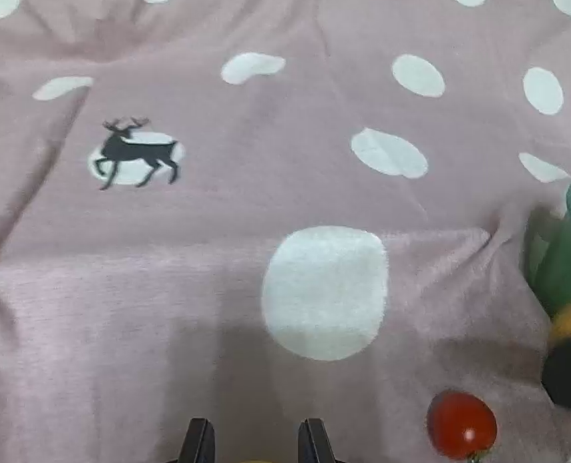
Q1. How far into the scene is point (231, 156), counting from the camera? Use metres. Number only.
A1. 0.291

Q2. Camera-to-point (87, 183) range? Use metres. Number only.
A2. 0.248

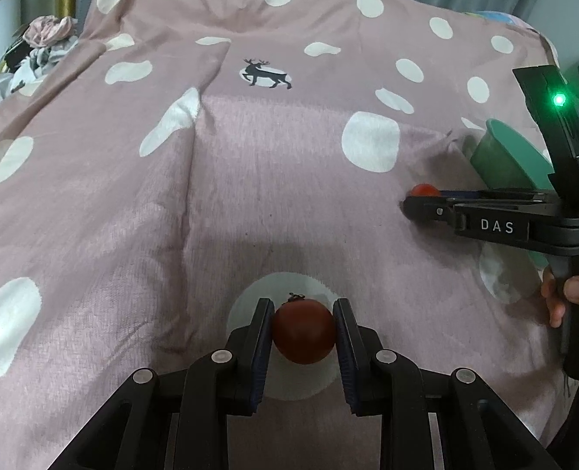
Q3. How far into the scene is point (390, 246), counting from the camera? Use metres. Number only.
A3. 0.182

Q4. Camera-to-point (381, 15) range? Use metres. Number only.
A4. 0.411

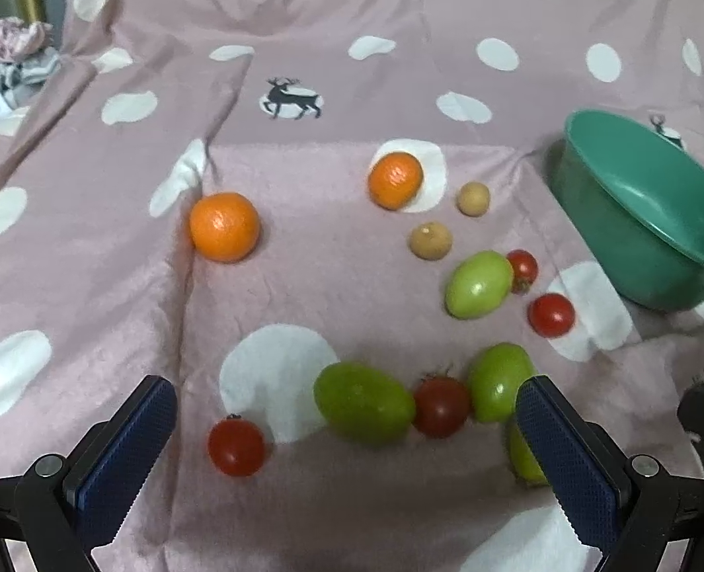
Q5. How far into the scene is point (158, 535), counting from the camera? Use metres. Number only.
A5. 0.142

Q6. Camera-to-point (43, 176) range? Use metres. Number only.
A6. 0.295

